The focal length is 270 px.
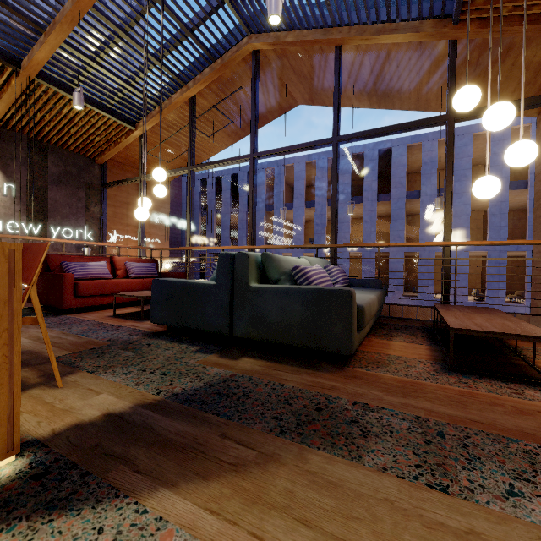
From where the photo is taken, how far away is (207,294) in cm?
255

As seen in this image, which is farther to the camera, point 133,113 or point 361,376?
point 133,113

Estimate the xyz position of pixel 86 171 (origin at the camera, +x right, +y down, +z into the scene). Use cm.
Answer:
(-600, -324, 882)

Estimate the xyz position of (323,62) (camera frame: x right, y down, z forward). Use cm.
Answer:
(130, -512, 667)

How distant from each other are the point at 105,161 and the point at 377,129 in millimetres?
8798

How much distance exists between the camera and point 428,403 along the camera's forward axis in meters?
1.49

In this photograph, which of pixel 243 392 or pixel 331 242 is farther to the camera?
pixel 331 242

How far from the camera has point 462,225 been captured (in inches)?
733

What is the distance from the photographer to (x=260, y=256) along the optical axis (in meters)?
2.56

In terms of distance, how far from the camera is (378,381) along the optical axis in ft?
5.81

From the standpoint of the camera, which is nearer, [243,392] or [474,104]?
[243,392]

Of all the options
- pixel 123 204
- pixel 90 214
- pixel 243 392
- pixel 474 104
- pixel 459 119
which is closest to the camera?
pixel 243 392

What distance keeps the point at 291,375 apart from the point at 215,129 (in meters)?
9.54

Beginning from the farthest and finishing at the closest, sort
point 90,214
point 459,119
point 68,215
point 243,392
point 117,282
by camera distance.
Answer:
point 90,214, point 68,215, point 459,119, point 117,282, point 243,392

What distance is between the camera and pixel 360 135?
534cm

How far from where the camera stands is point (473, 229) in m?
24.0

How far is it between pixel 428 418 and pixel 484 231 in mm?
29920

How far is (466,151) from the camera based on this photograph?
18.5m

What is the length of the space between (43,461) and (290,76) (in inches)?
362

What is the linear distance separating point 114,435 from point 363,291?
285cm

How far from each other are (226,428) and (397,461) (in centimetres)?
71

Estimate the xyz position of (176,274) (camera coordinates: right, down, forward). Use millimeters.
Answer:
(-2009, 81, 5766)

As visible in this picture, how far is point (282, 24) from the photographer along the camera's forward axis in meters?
5.94
